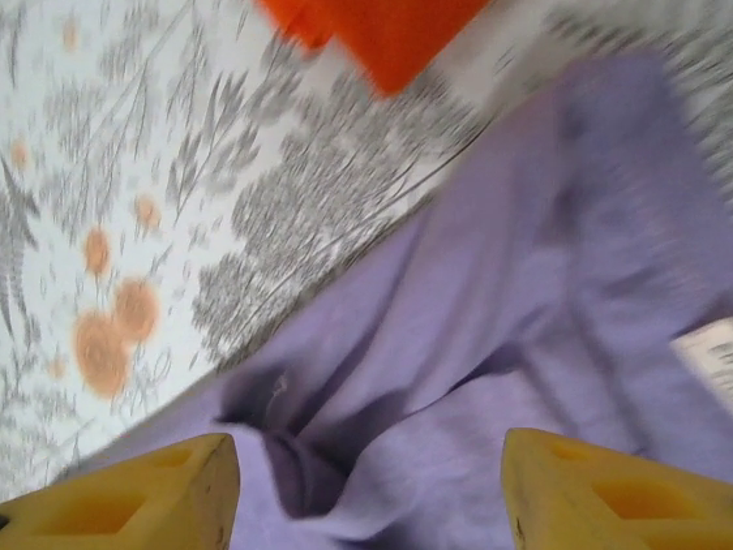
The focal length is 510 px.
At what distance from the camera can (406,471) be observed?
17.0 cm

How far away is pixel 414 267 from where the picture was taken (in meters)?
0.163

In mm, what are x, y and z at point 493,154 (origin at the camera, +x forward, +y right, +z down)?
(146, 37, -35)

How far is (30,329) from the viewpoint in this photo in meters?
0.298

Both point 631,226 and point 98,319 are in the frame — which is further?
point 98,319

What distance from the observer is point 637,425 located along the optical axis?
0.494 feet

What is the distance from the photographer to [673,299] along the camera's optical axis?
14.1 centimetres

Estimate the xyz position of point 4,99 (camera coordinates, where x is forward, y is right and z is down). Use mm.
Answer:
(278, -203, -98)

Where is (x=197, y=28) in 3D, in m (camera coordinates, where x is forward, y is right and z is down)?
(0.206, -0.070, -0.102)

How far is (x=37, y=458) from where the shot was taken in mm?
315

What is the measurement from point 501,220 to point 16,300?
0.294 metres

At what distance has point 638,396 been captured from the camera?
0.149 metres

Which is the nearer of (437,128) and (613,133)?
(613,133)

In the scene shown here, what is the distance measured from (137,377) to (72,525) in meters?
0.205

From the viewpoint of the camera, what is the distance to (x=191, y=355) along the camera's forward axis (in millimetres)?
236

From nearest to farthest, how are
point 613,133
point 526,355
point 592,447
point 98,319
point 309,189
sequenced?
point 592,447, point 613,133, point 526,355, point 309,189, point 98,319

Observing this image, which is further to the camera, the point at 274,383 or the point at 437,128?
the point at 274,383

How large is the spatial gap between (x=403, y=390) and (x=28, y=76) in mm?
259

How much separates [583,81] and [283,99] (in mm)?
107

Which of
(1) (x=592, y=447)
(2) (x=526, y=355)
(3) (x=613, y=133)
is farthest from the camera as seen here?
(2) (x=526, y=355)

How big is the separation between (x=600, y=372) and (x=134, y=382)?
0.217 m

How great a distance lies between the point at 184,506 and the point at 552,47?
0.147 meters

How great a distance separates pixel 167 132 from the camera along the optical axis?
8.76 inches
